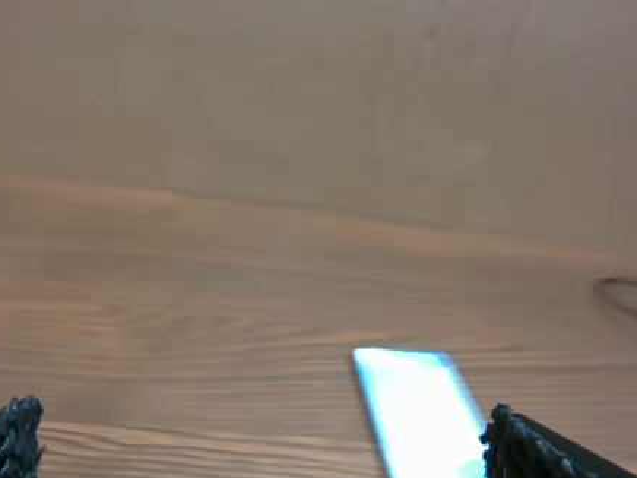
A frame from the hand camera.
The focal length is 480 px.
Which way should the end effector shift to line up with the phone, left or right? Tell me briefly.
Answer: Right, judging by the image.
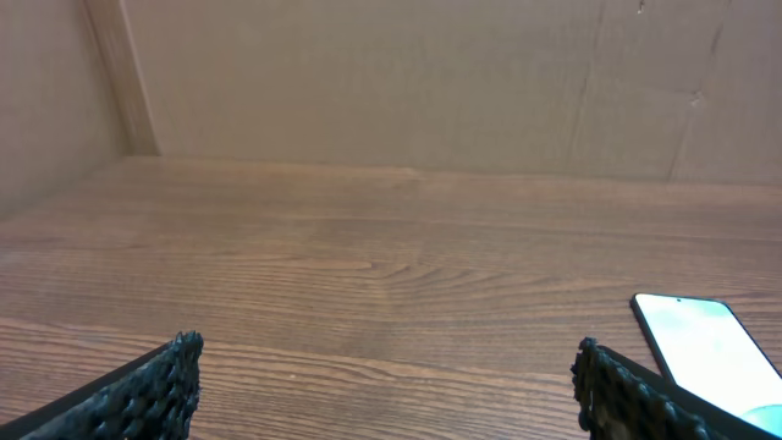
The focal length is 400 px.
Which way should the end effector shift to line up with the phone, left or right? Tell me briefly.
Answer: Right, judging by the image.
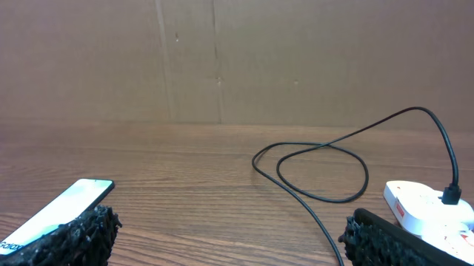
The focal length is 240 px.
Which way should the end effector shift to line up with the phone at pixel (87,191), left or right? Tell me briefly.
Answer: Left, judging by the image.
